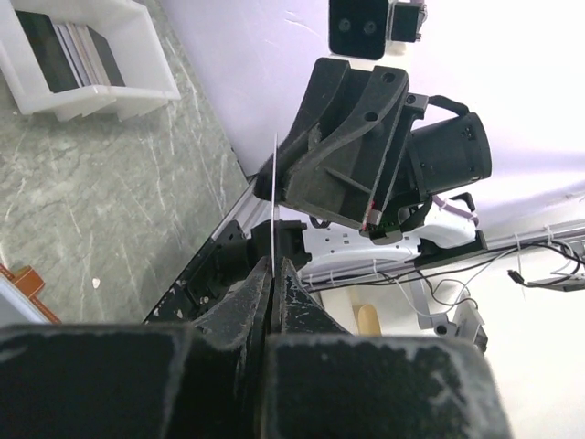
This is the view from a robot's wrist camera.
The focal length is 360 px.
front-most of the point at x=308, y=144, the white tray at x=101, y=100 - The point at x=308, y=144
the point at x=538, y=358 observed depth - 86.6cm
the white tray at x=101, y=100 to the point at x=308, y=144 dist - 26.8cm
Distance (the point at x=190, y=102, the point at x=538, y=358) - 98.3cm
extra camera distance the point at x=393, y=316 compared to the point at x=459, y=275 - 27.0cm
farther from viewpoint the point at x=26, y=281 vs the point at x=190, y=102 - The point at x=190, y=102
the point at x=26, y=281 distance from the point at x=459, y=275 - 82.2cm
